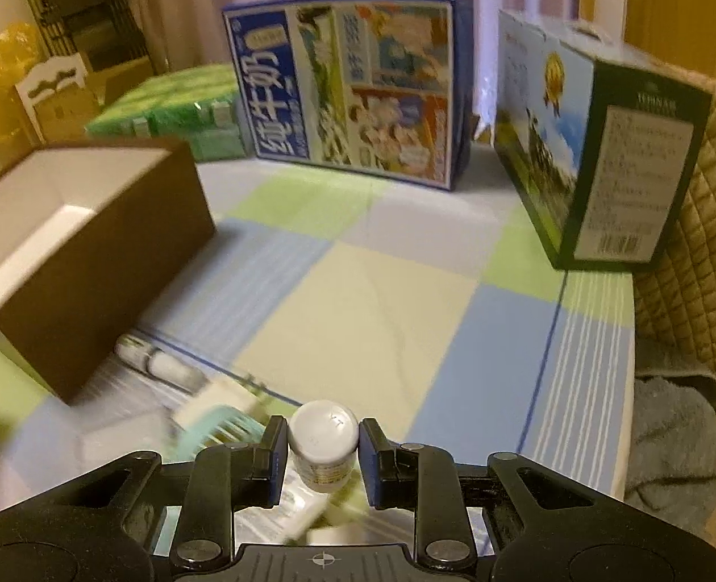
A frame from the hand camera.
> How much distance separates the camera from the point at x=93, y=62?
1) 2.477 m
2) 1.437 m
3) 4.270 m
2
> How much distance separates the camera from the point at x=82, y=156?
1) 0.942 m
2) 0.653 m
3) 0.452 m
3
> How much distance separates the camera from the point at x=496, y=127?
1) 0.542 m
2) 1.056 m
1
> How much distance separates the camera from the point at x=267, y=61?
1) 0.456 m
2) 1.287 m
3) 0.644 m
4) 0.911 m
1
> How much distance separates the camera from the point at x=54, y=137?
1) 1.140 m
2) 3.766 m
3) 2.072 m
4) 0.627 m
1
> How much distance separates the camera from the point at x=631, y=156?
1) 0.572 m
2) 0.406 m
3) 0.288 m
3
